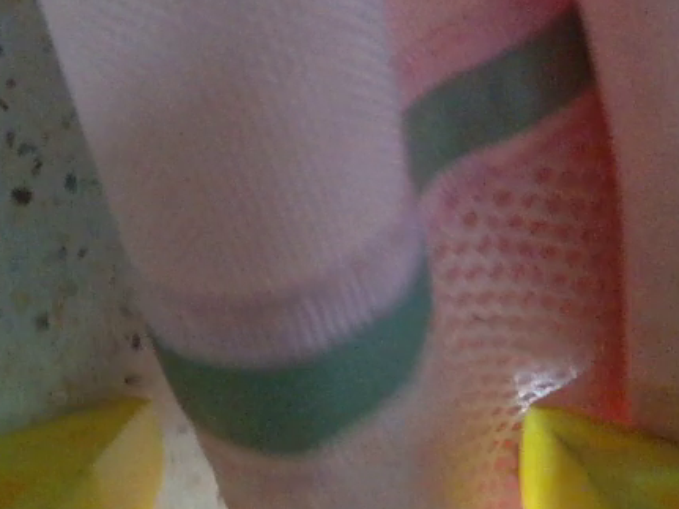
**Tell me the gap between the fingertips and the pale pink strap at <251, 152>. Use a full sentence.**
The gap from the gripper tips to the pale pink strap at <251, 152> is around 50 mm.

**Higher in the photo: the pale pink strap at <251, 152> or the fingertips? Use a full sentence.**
In the photo, the pale pink strap at <251, 152> appears higher than the fingertips.

